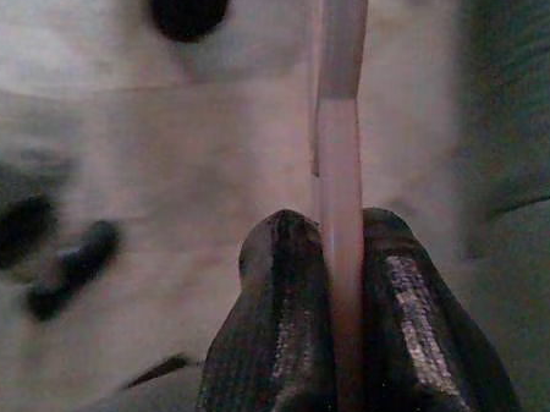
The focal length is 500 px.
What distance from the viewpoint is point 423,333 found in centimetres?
6.0

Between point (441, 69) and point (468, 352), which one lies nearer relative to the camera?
point (468, 352)

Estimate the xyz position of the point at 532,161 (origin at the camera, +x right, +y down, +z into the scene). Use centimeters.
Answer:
(23.0, -3.9, 42.7)

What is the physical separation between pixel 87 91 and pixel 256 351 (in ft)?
2.871

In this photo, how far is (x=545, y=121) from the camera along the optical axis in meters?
0.420

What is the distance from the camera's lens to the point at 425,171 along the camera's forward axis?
81.1cm

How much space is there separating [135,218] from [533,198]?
0.567 m

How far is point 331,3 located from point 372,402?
0.059 meters

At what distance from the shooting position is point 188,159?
2.675 ft

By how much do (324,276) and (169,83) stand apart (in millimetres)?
837

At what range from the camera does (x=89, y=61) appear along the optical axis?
860 mm

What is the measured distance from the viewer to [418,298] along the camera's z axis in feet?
0.210

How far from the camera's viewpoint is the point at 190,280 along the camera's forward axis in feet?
2.383

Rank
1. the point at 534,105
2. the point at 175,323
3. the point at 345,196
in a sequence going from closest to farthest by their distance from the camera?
the point at 345,196, the point at 534,105, the point at 175,323

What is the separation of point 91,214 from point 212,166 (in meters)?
0.202

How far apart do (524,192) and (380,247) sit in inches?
16.27

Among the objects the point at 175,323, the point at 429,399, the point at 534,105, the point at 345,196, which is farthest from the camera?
the point at 175,323

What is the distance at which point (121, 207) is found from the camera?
0.779 meters

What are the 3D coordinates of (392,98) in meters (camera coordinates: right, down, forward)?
(0.205, -0.187, 0.840)

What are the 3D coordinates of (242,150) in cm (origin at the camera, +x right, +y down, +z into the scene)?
(-5.3, -9.2, 82.1)

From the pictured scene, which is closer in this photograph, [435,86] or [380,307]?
[380,307]

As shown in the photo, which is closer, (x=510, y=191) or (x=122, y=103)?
(x=510, y=191)

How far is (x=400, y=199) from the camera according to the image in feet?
2.616
